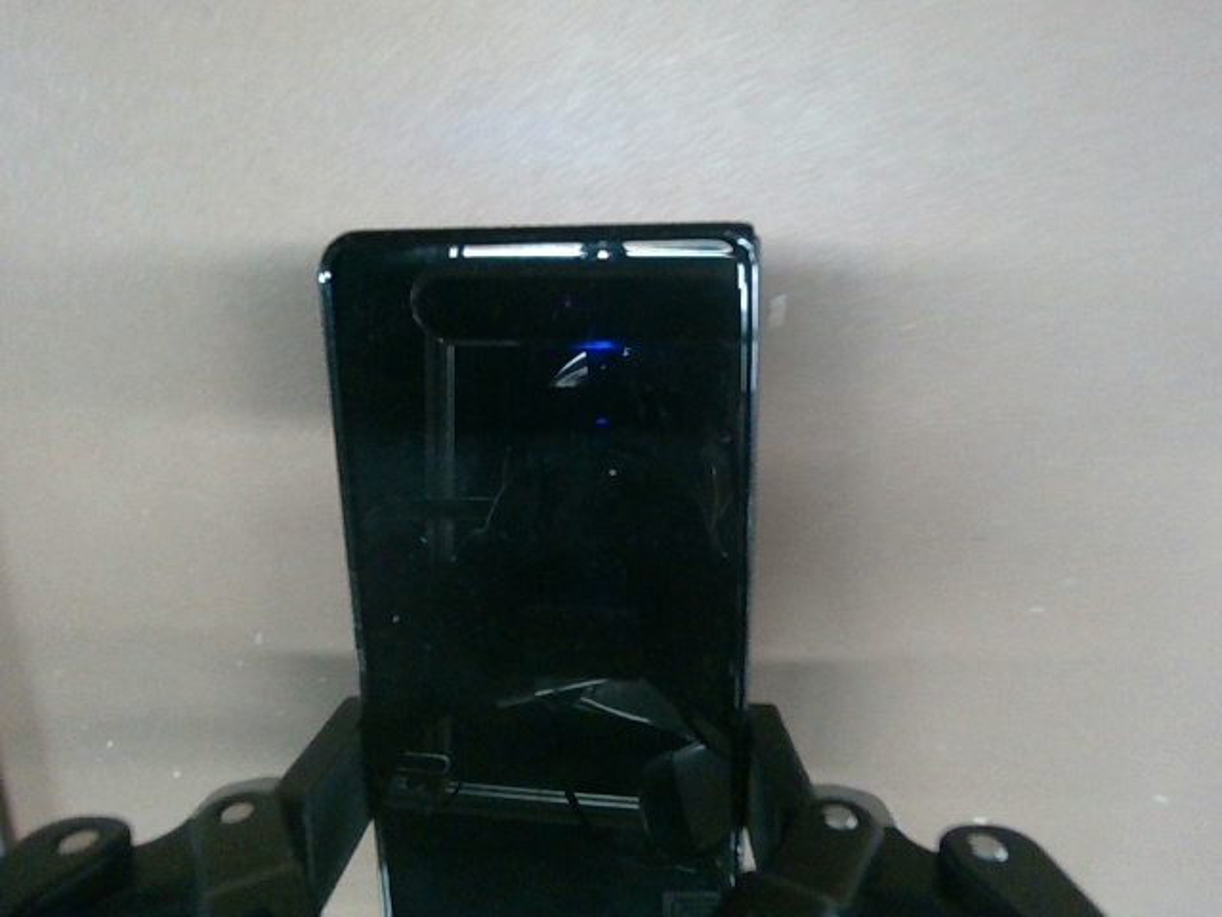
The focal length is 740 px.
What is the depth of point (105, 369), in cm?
14.2
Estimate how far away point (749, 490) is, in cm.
12.1
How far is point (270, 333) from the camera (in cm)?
13.9
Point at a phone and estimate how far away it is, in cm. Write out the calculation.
Position in the image: (545, 386)
Opposite edges: (350, 570), (749, 570)
Apparent size = 749 − 350 = 399 px
Actual size ≈ 6.9 cm
Distance = focal length × actual size ÷ apparent size = 740 × 6.9 ÷ 399 = 12.8 cm
